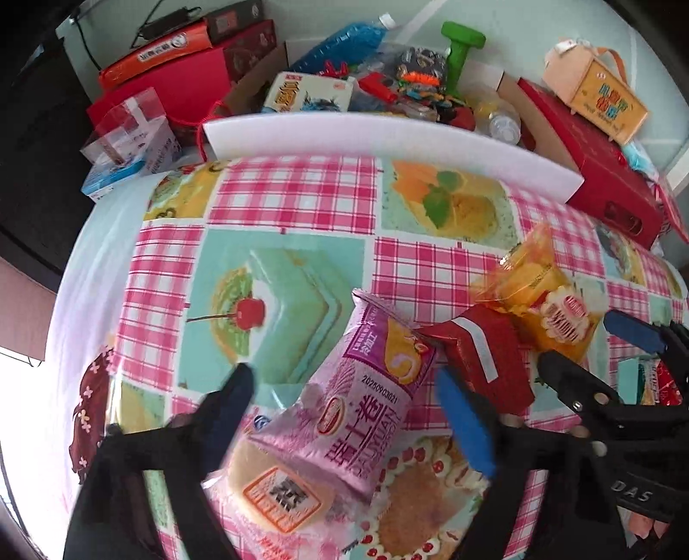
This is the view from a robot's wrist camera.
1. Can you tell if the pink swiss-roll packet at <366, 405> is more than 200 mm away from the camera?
No
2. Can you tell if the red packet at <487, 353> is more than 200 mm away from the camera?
No
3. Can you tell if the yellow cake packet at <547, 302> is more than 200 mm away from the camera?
No
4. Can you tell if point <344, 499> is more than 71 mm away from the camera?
Yes
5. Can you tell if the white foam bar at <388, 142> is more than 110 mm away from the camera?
Yes
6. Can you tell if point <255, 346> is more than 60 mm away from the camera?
Yes
